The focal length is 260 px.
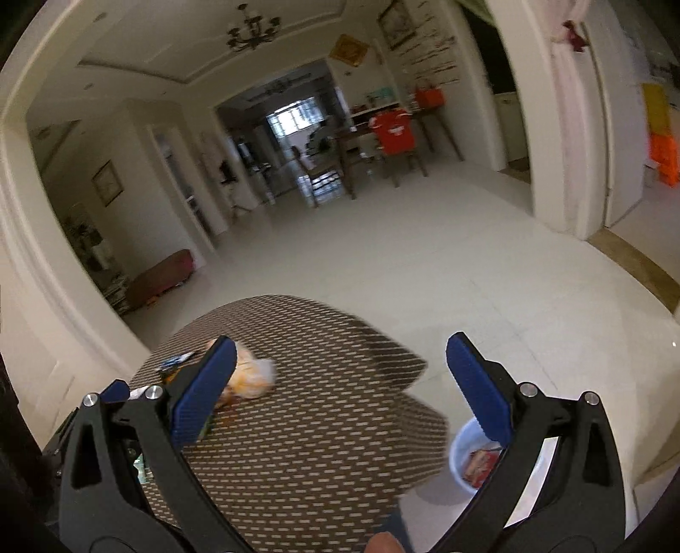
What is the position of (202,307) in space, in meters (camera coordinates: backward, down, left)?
(-2.276, 0.411, 1.353)

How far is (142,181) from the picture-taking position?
2.56 meters

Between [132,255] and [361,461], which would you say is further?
[132,255]

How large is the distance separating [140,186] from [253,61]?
2.88m

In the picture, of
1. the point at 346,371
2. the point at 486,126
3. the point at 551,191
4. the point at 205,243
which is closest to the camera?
the point at 346,371

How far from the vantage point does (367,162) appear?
14.185 ft

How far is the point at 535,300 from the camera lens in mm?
1055

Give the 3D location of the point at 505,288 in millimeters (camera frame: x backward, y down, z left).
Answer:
(-1214, 123, -889)

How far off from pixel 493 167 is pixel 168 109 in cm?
497.3

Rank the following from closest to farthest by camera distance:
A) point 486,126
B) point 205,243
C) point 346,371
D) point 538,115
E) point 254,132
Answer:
point 346,371 < point 538,115 < point 486,126 < point 205,243 < point 254,132

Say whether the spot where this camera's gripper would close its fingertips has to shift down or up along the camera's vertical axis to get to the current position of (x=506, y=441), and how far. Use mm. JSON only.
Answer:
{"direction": "down", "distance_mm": 18}

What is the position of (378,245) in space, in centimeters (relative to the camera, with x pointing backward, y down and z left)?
(-204.4, -15.6, -29.3)

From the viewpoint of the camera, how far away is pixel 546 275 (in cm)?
113.9

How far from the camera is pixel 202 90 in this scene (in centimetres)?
344.5

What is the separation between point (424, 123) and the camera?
133.18 inches

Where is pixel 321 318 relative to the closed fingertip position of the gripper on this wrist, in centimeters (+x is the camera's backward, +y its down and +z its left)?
(-27.8, 4.7, 3.3)

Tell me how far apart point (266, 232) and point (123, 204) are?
2156 millimetres

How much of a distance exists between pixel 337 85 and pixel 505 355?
470.1 cm

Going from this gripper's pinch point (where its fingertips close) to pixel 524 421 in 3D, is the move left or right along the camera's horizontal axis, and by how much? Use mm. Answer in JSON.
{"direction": "right", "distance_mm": 52}

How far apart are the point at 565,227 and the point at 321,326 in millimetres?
1767

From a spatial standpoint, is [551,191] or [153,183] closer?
[551,191]

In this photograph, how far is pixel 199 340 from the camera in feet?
1.57

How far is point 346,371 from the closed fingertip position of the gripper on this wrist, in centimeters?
20.2

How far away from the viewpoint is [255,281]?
2.30 m

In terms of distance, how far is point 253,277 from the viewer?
238.8 cm

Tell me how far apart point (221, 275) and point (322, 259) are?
1322 mm

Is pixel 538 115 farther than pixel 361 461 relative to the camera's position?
Yes
